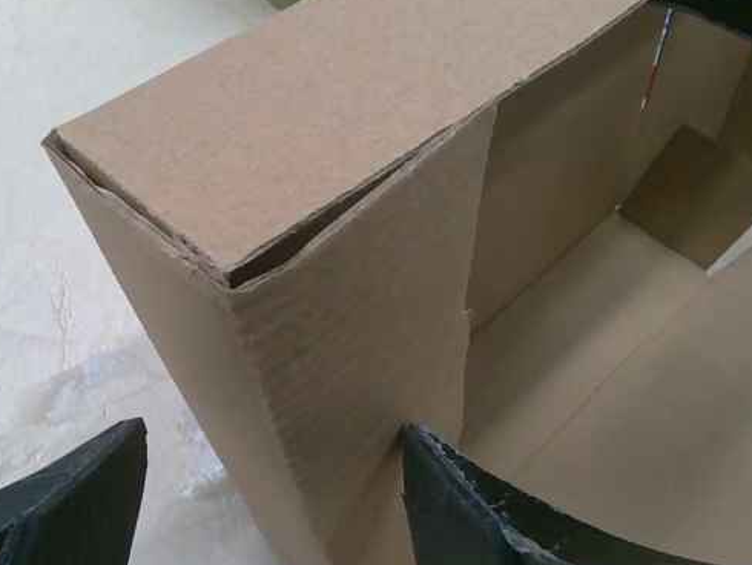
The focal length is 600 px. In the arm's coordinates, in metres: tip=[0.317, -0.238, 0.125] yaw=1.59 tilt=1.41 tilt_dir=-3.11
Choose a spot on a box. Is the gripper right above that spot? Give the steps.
Box: pixel (430, 129)
Going straight down, the gripper lands at: (272, 437)
Offset right in the image ≈ 0.031 m
Offset up in the image ≈ 0.019 m
Image right, in the arm's axes = (cos(yaw), sin(yaw)) = (cos(1.59), sin(1.59)) = (-0.019, 1.000)
Image up, in the arm's axes = (-sin(yaw), cos(yaw)) = (-1.000, -0.019)
Move = offset right * image right + offset up * image up = 0.031 * (-0.019, 1.000) + 0.019 * (-1.000, -0.019) = (-0.020, 0.031) m
New position = tip + move = (0.317, -0.238) + (-0.020, 0.031) = (0.297, -0.207) m
Length of the move = sqrt((-0.020)^2 + 0.031^2) = 0.037 m
Lined up (within 0.02 m)? 0.037 >= 0.02, so no
